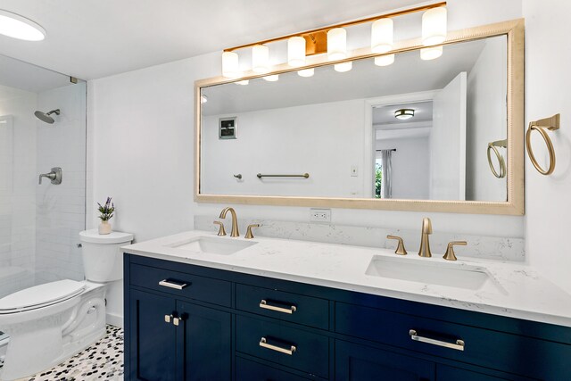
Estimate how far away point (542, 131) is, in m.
0.99
